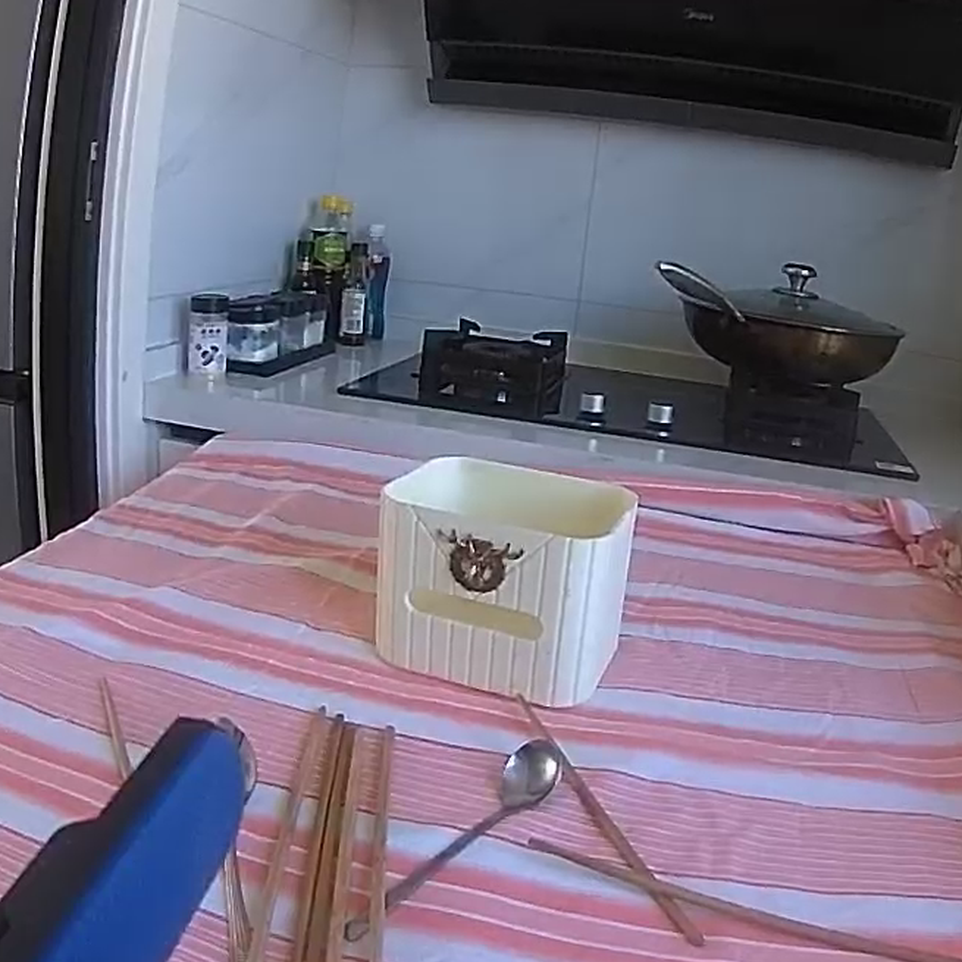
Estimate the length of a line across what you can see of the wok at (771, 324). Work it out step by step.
Actual span ≈ 28.4 cm
Edges: (685, 323), (893, 326)
Span in the image = √((893 - 685)² + (326 - 323)²) = 208 px
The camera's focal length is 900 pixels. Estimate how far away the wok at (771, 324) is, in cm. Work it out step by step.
Distance = focal length × actual span / span in the image = 900 × 28.4 / 208 = 122.9 cm
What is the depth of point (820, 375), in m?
1.16
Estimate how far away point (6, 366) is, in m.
1.03
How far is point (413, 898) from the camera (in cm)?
38.9
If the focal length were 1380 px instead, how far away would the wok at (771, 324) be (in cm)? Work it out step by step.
Distance = focal length × actual span / span in the image = 1380 × 28.4 / 208 = 188.4 cm
